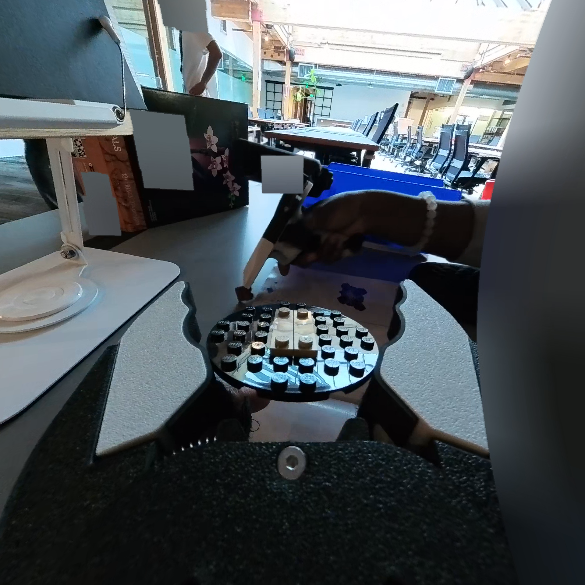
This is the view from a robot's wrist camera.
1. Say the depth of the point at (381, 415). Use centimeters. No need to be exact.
7 cm
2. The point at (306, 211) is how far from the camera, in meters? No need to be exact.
0.30 m
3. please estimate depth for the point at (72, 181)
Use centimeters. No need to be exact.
24 cm
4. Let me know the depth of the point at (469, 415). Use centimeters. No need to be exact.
6 cm
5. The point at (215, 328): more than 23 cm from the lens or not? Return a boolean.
False
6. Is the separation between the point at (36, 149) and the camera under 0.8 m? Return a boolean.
False
